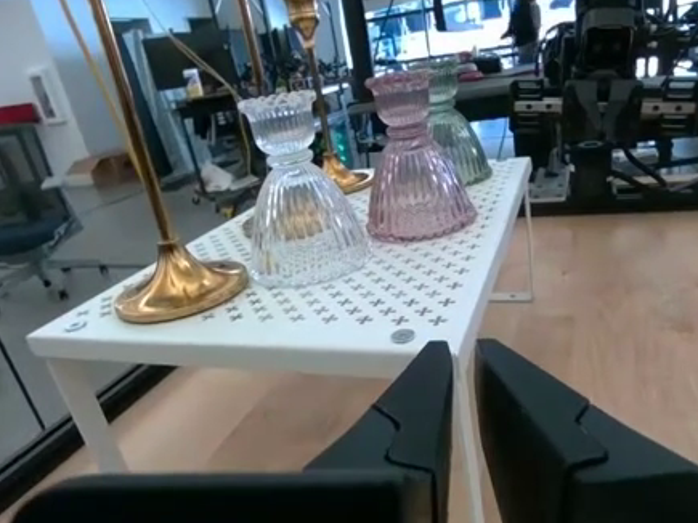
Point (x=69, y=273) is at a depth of 368.4 cm.
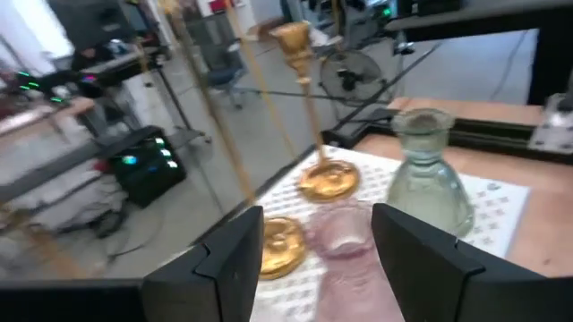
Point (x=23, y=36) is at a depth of 237.4 cm.
